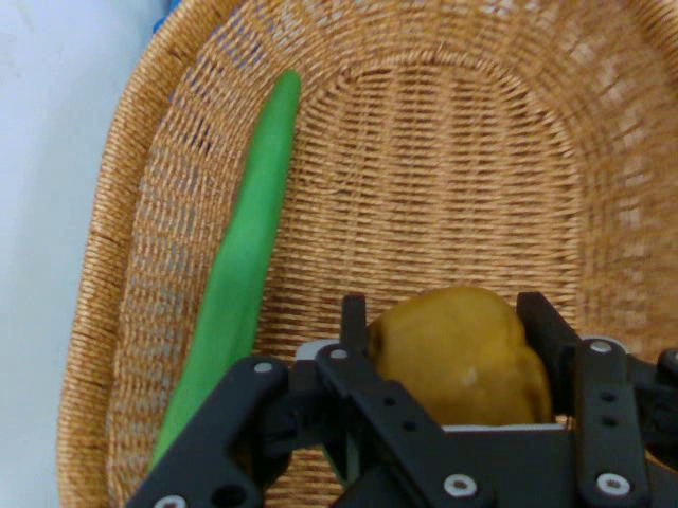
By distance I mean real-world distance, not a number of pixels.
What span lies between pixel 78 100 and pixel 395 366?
1.041 ft

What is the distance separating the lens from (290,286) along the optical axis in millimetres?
332

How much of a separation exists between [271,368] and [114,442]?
0.616ft

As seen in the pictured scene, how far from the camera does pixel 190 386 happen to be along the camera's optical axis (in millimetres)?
290

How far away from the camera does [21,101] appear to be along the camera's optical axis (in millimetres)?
403

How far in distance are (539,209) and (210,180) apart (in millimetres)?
169

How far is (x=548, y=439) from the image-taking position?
0.376ft

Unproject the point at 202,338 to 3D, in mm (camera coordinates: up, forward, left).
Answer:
(-40, 298, 64)

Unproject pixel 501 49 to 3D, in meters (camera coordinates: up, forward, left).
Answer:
(0.103, 0.326, -0.082)

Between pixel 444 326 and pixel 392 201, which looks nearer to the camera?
pixel 444 326

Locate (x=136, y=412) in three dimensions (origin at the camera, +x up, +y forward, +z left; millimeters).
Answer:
(-76, 306, 96)

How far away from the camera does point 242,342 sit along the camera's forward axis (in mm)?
301

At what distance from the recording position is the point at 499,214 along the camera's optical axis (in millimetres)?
315

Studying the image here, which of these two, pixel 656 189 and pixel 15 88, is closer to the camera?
pixel 656 189

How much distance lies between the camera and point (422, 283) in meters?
0.318

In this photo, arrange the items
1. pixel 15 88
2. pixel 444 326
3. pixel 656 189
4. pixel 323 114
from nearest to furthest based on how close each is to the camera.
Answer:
pixel 444 326 → pixel 656 189 → pixel 323 114 → pixel 15 88

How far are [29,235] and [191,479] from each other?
33.1cm

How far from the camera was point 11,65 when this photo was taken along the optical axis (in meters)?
0.405

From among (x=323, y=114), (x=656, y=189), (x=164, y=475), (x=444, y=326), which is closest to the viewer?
(x=164, y=475)

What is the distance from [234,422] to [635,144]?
0.238 meters

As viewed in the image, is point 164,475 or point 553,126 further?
point 553,126

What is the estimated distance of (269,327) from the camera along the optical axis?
0.329 meters

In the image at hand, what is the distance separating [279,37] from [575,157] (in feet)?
0.529
